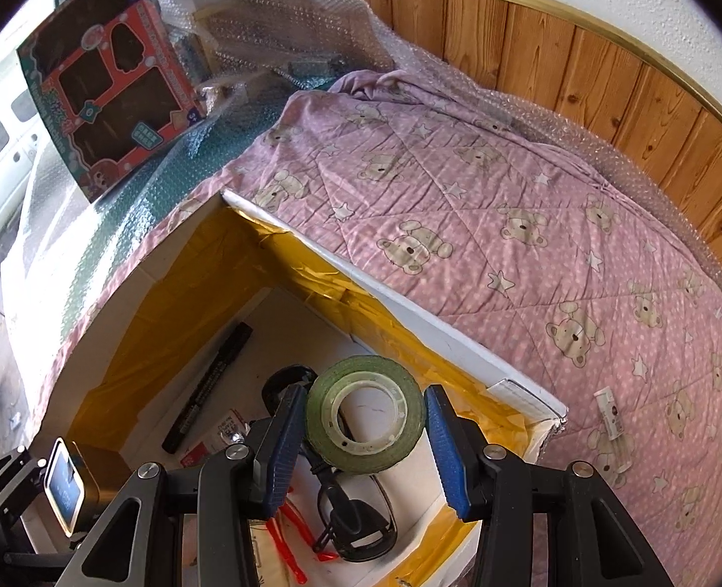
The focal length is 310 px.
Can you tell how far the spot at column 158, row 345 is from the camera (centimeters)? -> 19.2 centimeters
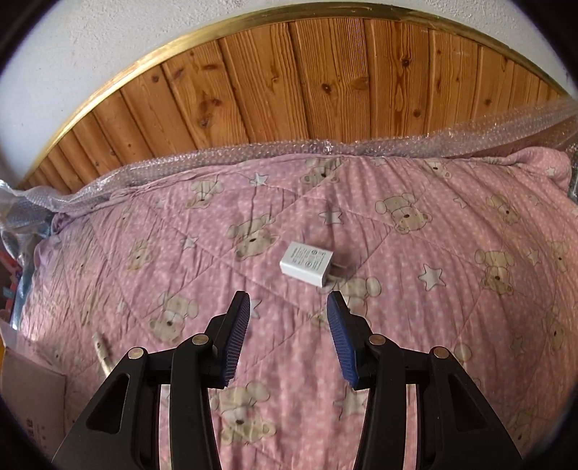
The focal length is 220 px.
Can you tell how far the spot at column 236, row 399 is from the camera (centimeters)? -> 14.6 centimeters
